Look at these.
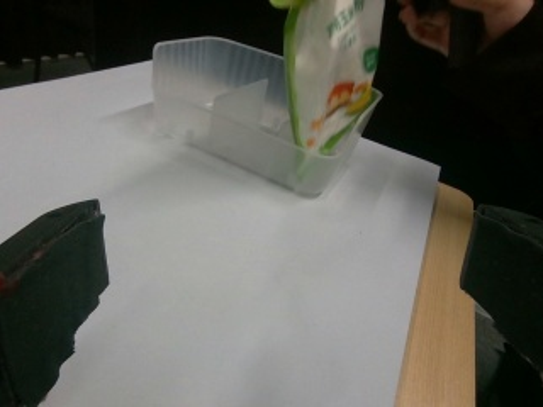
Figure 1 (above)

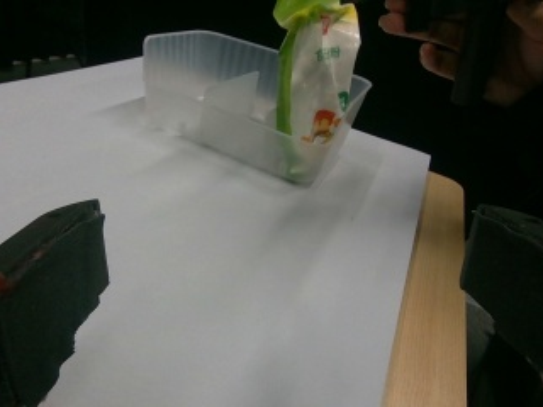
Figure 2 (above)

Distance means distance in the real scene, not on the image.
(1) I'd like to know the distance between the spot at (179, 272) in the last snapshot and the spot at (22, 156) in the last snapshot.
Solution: 19.7 cm
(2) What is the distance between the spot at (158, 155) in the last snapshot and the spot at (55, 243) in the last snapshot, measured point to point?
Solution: 32.5 cm
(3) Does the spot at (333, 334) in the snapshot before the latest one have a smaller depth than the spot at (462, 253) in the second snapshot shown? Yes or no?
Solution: yes
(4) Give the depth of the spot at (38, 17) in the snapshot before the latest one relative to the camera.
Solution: 207.8 cm
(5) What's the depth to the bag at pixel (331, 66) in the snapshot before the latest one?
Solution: 30.0 cm
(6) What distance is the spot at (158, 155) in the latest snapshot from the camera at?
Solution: 37.3 cm
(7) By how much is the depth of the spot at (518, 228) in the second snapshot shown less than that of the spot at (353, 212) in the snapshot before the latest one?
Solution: 30.3 cm
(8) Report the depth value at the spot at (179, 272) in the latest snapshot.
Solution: 25.1 cm
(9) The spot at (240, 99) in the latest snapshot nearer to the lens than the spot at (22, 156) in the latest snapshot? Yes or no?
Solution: no
